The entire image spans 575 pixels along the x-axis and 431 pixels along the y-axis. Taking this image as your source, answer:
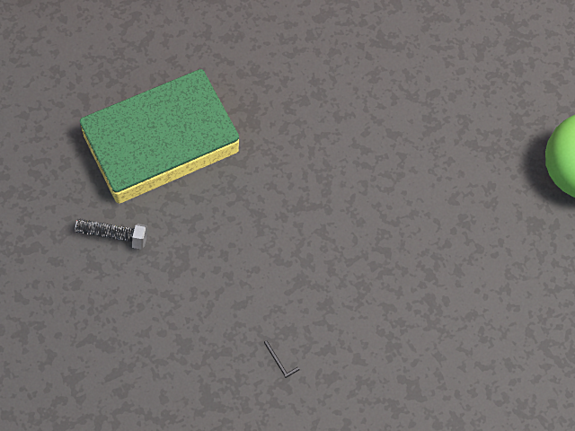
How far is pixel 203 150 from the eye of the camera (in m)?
0.916

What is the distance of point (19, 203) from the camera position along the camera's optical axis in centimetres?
92.2

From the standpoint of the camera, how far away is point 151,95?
0.934 metres

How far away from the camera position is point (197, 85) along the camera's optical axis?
940 mm

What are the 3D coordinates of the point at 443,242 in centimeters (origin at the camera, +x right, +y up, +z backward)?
(13.0, -2.3, -92.6)

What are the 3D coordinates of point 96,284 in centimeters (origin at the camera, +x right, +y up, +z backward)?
(-15.5, -5.6, -89.8)

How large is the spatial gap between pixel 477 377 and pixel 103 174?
34.7 centimetres

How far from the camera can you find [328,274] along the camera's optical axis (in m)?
0.910

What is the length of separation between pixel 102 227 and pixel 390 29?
1.047ft

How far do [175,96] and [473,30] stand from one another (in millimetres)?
282

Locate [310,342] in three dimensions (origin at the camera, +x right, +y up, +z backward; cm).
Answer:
(1.8, -10.2, -88.7)

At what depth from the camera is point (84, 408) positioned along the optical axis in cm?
85.8

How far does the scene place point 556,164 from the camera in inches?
35.80

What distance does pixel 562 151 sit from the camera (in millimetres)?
902

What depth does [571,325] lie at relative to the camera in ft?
2.961

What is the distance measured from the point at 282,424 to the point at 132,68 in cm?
34.1
